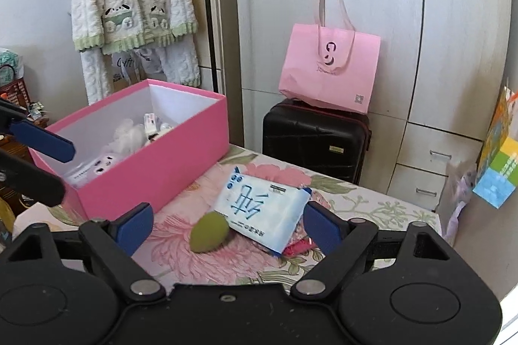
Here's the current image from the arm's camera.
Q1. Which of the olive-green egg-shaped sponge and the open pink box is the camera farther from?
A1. The open pink box, I'd say.

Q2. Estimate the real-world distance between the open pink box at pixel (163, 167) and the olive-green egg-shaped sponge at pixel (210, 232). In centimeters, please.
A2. Roughly 11.4 centimetres in a straight line.

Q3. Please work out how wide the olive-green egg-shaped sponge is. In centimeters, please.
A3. I'd put it at 5.6 centimetres.

